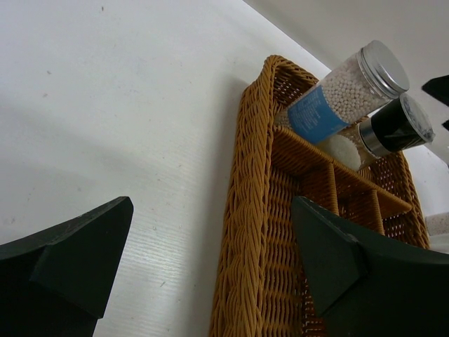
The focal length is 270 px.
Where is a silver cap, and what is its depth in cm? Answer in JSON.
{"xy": [386, 71], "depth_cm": 23.8}
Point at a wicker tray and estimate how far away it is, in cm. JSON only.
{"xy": [255, 220], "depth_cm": 21.7}
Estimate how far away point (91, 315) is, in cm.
10.4
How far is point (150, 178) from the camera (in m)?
0.250
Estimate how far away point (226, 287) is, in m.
0.227
